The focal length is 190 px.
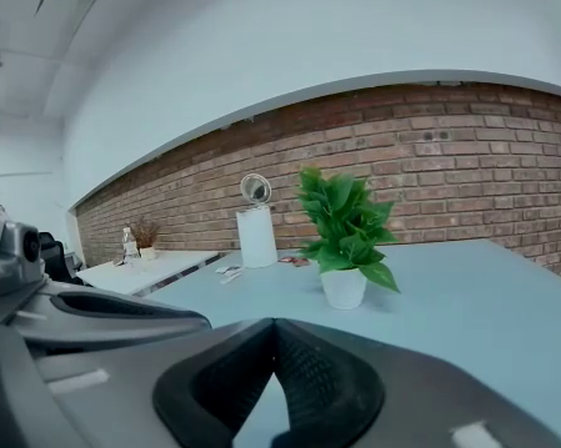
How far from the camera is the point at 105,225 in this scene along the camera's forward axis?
1596 mm

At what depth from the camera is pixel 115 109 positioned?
1090 millimetres

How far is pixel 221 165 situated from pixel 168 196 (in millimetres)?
487

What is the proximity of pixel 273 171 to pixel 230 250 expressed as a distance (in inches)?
18.83

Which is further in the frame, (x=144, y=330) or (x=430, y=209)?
(x=430, y=209)

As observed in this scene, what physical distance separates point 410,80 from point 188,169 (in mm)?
1177

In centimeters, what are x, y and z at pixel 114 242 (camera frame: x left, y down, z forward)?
(170.4, 18.5, 155.2)

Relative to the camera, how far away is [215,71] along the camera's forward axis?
29.05 inches

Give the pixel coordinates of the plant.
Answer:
(345, 231)

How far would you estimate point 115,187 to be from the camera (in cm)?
140.4

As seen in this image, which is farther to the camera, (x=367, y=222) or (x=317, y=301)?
(x=317, y=301)

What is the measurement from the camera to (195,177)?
1023 mm

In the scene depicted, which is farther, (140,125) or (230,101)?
(140,125)

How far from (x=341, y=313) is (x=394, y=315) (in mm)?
100

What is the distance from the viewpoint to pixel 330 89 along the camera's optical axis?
637 millimetres

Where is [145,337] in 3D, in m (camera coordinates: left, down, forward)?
(0.065, 0.055, 0.071)

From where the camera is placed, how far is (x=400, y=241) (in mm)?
705

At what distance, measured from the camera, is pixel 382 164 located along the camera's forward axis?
68.9 centimetres
